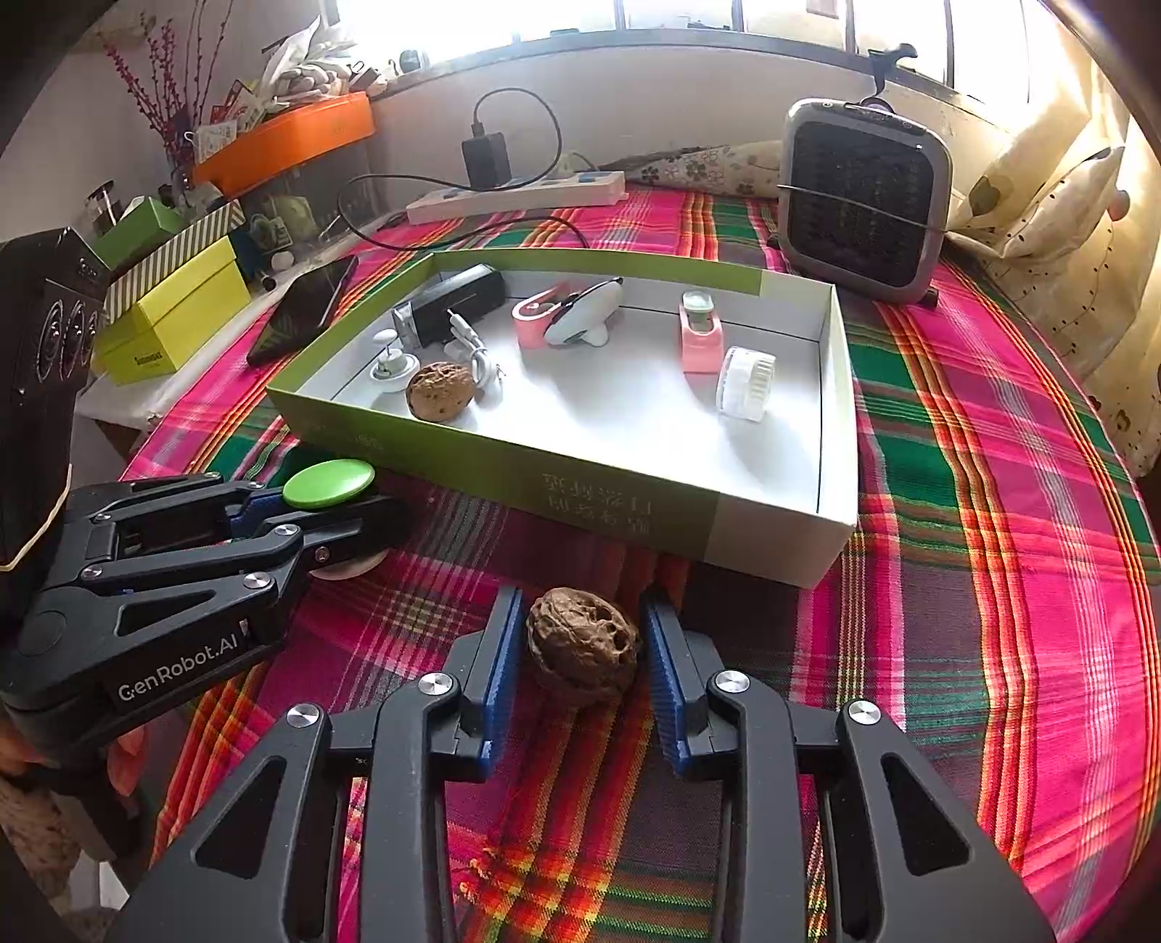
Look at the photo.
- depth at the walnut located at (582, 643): 98 millimetres.
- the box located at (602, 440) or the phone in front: The box.
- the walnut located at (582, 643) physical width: 27 millimetres.
